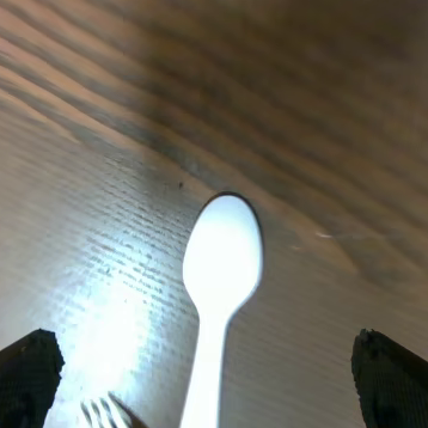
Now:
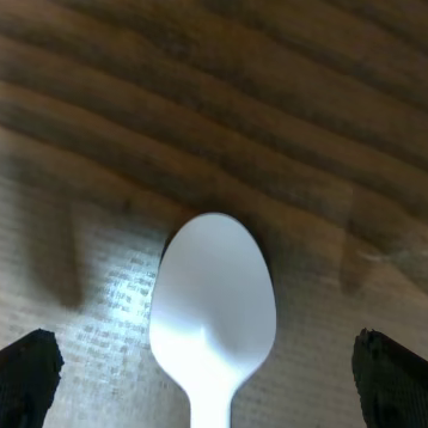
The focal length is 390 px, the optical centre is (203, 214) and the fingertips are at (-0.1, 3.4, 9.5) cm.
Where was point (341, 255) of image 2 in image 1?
[304, 232]
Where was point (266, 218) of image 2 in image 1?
[261, 202]
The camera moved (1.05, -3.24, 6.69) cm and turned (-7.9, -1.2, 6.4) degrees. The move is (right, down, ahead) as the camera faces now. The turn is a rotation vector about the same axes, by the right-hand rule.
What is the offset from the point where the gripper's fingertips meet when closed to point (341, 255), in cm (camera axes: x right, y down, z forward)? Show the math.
In image 1: (304, 232)
Lens distortion: small
Corrected for the turn = (304, 232) rotated by (7.9, 1.2, -6.4) degrees = (312, 166)
Disparity in y = 166 - 255 = -89 px
Pixels from centre = 166 - 214 = -48 px
Depth = (focal length * move down - pixels from centre * move ahead) / disparity = (390 * (-3.24) - (-48) * 6.69) / (-89) = (-1263.6 - (-321.12)) / (-89) = -942.48 / (-89) = 10.6 cm
Right of the camera = (x - centre x) * depth / focal length = (341 - 203) * 10.6 / 390 = 3.8 cm
Down from the camera = (y - centre y) * depth / focal length = (255 - 214) * 10.6 / 390 = 1.1 cm
From the fingertips = (right, down, depth) - fingertips = (3.8, 1.1, 10.6) - (-0.1, 3.4, 9.5) = (3.9, -2.3, 1.1) cm
Is that point where the fingertips would close? no
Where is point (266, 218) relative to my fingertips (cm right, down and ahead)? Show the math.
In image 1: (261, 202)
Lens distortion: small
Corrected for the turn = (261, 202) rotated by (7.9, 1.2, -6.4) degrees = (266, 141)
Disparity in y = 141 - 218 = -77 px
Pixels from centre = 141 - 214 = -73 px
Depth = (focal length * move down - pixels from centre * move ahead) / disparity = (390 * (-3.24) - (-73) * 6.69) / (-77) = (-1263.6 - (-488.37)) / (-77) = -775.23 / (-77) = 10.1 cm
Right of the camera = (x - centre x) * depth / focal length = (266 - 203) * 10.1 / 390 = 1.6 cm
Down from the camera = (y - centre y) * depth / focal length = (218 - 214) * 10.1 / 390 = 0.1 cm
From the fingertips = (right, down, depth) - fingertips = (1.6, 0.1, 10.1) - (-0.1, 3.4, 9.5) = (1.7, -3.3, 0.6) cm
Is that point where the fingertips would close? no
